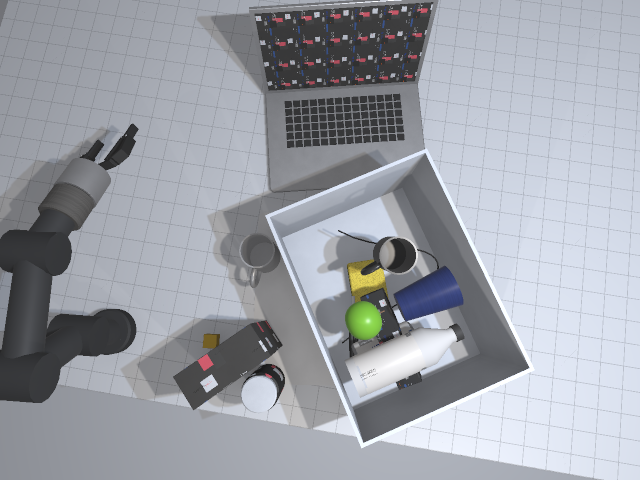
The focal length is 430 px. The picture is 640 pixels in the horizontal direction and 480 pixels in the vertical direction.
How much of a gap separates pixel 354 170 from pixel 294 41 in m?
0.289

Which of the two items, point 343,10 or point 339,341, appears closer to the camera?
point 343,10

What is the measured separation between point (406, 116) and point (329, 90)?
0.185 m

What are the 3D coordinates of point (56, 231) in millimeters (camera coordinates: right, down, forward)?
(-433, -14, 707)

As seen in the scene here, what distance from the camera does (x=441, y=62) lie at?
1.003 meters

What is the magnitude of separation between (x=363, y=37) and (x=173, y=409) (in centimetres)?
135.5

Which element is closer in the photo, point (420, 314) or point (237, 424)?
point (420, 314)

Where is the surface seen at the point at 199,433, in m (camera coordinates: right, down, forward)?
(-0.425, 0.683, 1.518)

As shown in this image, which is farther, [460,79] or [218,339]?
[460,79]

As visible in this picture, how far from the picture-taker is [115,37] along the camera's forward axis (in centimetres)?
101.9

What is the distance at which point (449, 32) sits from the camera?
1.015 metres

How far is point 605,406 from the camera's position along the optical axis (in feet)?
2.893

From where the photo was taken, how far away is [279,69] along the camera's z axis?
91.8cm

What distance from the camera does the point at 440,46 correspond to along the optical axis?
1009 mm

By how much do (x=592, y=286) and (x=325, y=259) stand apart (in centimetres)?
57.4

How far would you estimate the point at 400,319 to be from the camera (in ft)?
2.980

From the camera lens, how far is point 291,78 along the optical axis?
0.944 metres
